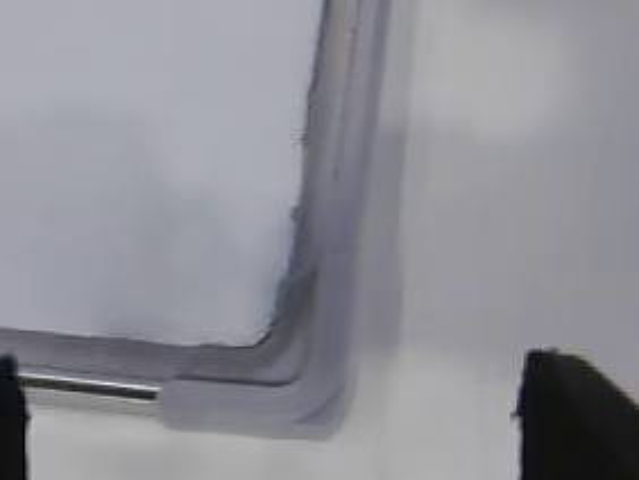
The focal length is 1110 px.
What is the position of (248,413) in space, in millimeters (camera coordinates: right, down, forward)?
(-18, 43, 277)

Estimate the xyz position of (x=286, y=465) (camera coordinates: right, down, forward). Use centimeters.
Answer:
(-0.9, 5.8, 28.8)

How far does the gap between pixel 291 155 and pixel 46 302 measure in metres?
0.079

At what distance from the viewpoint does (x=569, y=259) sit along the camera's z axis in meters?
0.310

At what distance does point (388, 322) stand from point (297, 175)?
48 millimetres

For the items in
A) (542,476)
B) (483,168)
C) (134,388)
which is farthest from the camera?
(483,168)

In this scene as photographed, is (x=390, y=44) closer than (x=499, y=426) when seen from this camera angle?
No

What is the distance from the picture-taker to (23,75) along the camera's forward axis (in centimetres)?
33.1

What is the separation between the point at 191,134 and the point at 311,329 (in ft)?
0.235

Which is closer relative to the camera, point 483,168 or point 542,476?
point 542,476

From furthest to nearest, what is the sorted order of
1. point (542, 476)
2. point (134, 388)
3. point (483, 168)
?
1. point (483, 168)
2. point (134, 388)
3. point (542, 476)

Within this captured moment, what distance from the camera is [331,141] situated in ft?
1.037

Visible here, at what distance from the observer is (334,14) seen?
0.334 meters

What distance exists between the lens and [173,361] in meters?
0.284

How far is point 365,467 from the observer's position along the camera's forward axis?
0.945ft

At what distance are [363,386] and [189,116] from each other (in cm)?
9.4

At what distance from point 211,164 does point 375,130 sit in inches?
1.94

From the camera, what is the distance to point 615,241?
0.313 m

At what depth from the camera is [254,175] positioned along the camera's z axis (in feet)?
1.030

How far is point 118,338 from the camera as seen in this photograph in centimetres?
29.1

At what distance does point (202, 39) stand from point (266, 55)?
0.068 ft

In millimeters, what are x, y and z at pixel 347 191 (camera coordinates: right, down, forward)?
(8, -14, 313)
